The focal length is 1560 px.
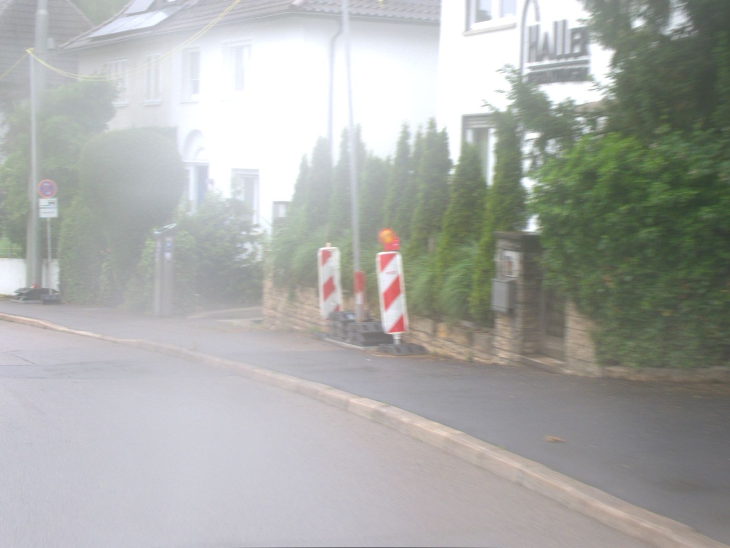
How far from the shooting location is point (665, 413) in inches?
546

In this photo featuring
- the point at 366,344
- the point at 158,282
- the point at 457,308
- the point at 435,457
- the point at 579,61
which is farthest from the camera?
the point at 158,282

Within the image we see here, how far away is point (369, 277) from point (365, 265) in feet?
5.23

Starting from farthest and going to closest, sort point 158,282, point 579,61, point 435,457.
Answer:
point 158,282 → point 579,61 → point 435,457

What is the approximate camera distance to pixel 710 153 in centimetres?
1536

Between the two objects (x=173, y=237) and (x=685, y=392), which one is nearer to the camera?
(x=685, y=392)

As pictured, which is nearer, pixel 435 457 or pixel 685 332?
pixel 435 457

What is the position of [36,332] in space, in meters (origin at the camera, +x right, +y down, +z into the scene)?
(-6.54, 1.16, 31.06)

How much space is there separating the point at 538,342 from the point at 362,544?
8.25 metres

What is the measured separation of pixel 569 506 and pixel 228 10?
3102 centimetres

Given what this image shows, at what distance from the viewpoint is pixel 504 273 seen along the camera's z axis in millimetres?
17591

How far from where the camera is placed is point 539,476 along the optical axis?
34.2 feet

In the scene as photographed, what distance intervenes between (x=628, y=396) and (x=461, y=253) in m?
4.24

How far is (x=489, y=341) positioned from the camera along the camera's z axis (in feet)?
59.8

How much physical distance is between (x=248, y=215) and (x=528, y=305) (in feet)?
51.8

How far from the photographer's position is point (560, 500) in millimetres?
9458

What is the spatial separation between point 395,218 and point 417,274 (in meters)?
1.87

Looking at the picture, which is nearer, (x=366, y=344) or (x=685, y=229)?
(x=685, y=229)

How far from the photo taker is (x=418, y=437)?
1266 cm

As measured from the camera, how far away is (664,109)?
1443 centimetres

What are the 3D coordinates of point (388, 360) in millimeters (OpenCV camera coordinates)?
(290, 1097, 19871)

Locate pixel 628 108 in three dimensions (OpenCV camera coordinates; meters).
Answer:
(3.02, -1.87, 17.89)

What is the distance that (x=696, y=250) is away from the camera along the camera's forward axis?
14192 mm
